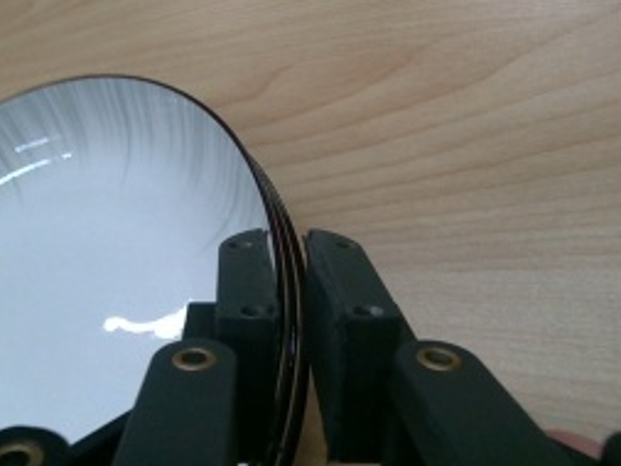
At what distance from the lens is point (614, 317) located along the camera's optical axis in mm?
133

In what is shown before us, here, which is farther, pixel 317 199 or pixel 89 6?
pixel 89 6

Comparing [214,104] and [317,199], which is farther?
[214,104]

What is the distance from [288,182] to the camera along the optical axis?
0.182 metres

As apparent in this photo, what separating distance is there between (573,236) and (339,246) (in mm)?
78

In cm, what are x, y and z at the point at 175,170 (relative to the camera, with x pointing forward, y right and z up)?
(16.5, -4.3, 2.0)

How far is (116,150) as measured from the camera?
0.175m

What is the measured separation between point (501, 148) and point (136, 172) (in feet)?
0.371

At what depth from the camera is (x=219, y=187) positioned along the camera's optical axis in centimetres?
15.1

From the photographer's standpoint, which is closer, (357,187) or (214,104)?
(357,187)

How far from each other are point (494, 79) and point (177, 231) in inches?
4.30

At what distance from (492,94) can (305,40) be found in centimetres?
7.7

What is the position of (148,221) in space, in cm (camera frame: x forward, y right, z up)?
(16.8, -5.2, 0.4)

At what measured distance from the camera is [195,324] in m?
0.079

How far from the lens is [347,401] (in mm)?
76

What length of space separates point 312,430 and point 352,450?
6.1 cm

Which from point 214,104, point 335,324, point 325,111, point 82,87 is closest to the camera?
point 335,324

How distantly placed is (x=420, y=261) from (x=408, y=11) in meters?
0.100

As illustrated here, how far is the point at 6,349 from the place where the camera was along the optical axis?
171 millimetres

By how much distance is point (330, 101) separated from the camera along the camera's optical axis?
0.633ft

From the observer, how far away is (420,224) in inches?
6.28

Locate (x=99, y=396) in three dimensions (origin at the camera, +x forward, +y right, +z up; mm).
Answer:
(155, -64, -50)

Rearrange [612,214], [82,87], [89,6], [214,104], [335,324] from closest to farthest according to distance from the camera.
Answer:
[335,324]
[612,214]
[82,87]
[214,104]
[89,6]
